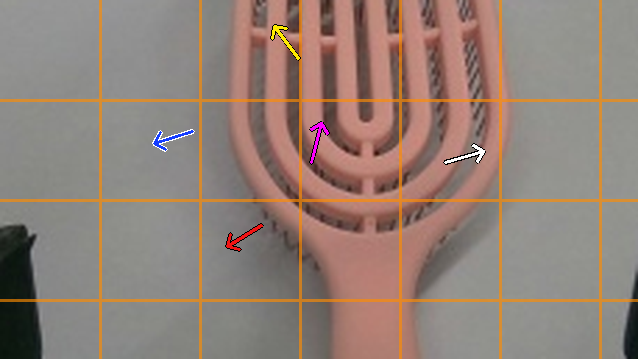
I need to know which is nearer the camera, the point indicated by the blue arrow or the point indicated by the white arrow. Going with the point indicated by the white arrow.
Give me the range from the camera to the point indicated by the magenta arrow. The camera is 162 millimetres from the point indicated by the magenta arrow.
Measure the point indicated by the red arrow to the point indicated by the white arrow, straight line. Close to 75 millimetres.
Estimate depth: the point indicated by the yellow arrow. That's 172 millimetres.
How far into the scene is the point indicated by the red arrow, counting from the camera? The depth is 175 millimetres.
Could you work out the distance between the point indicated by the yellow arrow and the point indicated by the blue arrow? About 53 millimetres, straight-line.
